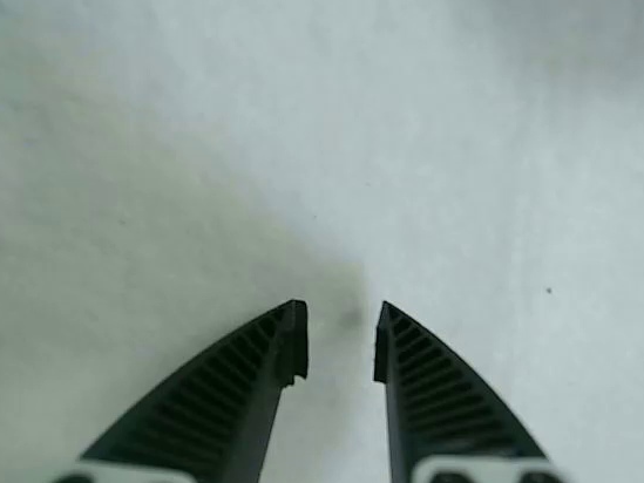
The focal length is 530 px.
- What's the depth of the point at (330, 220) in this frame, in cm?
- 13.2 cm
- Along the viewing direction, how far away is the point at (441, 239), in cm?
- 13.3 cm
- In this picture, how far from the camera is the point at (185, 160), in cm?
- 12.9 cm
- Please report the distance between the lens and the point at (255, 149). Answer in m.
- 0.130 m
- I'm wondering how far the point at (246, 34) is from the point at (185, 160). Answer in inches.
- 1.3 in
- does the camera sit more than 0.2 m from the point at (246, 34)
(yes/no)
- No
